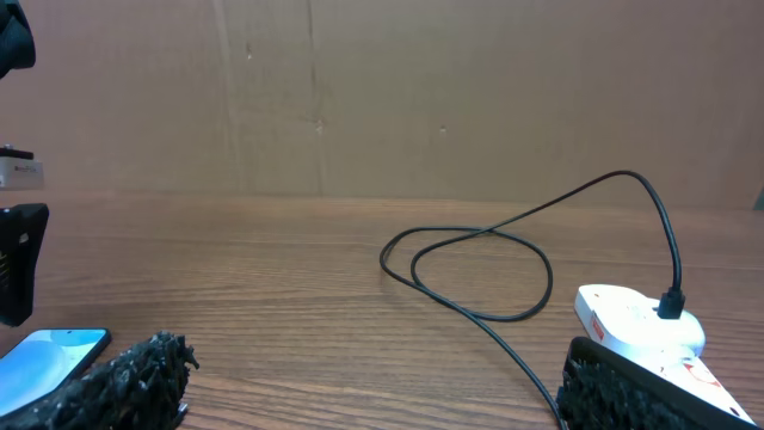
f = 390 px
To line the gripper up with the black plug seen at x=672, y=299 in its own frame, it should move 212 mm right and 100 mm down.
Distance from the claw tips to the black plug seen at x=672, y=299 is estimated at 282 mm.
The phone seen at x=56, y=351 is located 375 mm from the end effector's fingertips.
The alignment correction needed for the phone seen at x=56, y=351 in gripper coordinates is 280 mm left and 175 mm down.
